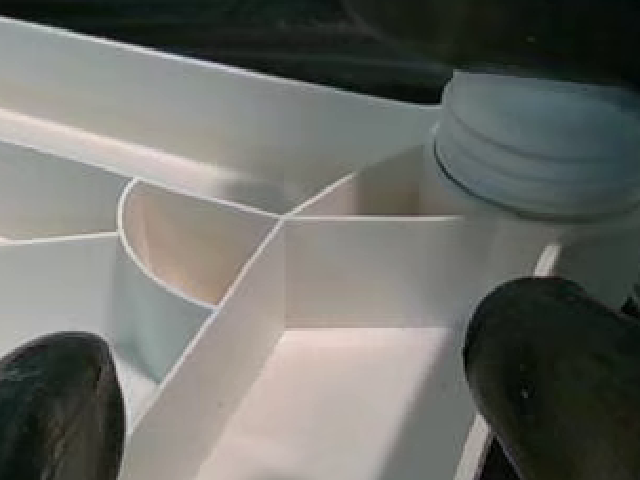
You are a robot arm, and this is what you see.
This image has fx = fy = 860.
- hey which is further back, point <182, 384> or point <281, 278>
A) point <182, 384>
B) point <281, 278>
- B
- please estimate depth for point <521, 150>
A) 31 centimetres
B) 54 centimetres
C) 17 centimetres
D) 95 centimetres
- C
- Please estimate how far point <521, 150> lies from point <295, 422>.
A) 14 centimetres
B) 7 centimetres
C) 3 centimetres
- B
